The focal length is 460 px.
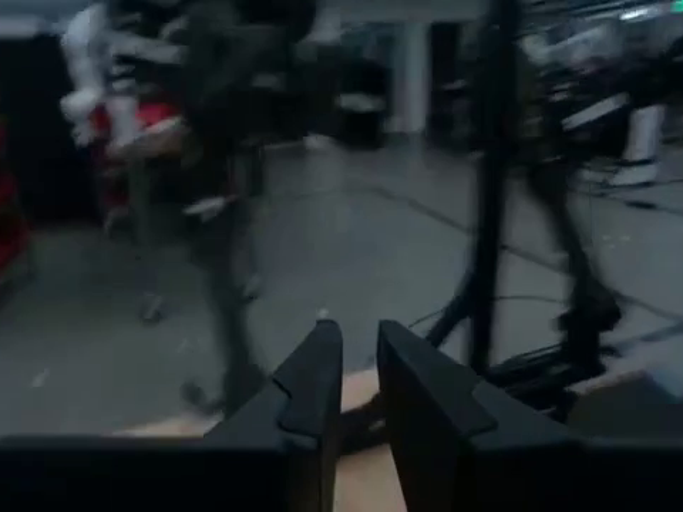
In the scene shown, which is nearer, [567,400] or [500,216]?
[500,216]

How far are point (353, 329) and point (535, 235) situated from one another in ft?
5.935

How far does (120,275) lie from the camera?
9.791 feet

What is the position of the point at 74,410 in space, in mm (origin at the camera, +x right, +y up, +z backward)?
(-1075, -622, -1787)

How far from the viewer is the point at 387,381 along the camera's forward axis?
0.310 feet

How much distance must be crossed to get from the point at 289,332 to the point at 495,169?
175.8 centimetres

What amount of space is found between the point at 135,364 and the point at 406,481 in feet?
7.336

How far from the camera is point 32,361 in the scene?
6.916 feet

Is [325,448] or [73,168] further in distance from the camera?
[73,168]

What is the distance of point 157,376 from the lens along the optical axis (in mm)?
1983

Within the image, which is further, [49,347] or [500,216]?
[49,347]

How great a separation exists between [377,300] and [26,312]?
201.5cm

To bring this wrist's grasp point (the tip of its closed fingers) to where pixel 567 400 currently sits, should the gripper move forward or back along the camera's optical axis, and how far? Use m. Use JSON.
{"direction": "forward", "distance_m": 0.765}

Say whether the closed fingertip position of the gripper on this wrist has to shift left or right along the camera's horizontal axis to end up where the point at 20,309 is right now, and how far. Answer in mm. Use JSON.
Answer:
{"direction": "left", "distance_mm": 1889}

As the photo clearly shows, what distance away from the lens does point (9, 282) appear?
278.3 centimetres

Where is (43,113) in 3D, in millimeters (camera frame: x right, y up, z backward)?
(-2002, 959, -2986)

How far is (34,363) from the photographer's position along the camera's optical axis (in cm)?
209.4

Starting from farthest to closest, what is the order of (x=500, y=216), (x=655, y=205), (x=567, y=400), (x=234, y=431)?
(x=655, y=205), (x=567, y=400), (x=500, y=216), (x=234, y=431)

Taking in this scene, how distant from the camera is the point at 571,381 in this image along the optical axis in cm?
87.2

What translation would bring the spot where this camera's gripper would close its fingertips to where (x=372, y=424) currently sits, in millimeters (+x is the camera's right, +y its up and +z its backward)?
(43, -253, -636)

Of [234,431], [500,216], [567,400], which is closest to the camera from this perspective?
[234,431]

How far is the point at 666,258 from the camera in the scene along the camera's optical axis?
115.81 inches

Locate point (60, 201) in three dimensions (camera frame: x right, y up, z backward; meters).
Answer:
(-2.012, 0.391, -3.190)

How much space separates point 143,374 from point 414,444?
216.2 cm

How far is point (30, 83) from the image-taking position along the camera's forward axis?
291.0 centimetres

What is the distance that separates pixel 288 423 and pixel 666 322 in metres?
2.737

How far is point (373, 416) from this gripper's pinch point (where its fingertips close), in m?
0.692
